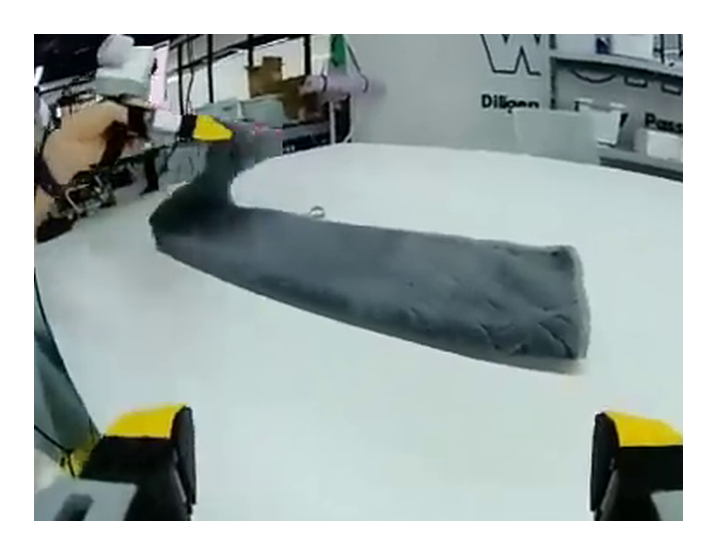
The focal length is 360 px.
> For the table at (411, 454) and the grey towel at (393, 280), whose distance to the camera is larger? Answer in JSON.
{"answer": "grey towel"}
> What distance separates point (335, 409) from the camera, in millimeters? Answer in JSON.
{"answer_mm": 211}
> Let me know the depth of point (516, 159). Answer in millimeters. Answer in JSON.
{"answer_mm": 996}
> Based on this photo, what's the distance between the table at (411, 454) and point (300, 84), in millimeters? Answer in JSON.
{"answer_mm": 3132}
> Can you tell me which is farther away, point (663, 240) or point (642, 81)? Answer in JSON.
{"answer": "point (642, 81)"}
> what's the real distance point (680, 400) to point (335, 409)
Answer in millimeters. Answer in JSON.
{"answer_mm": 230}
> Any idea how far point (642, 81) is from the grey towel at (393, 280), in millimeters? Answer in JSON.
{"answer_mm": 2890}
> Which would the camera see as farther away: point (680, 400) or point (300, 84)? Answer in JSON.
{"answer": "point (300, 84)"}
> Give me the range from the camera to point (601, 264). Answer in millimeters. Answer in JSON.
{"answer_mm": 349}
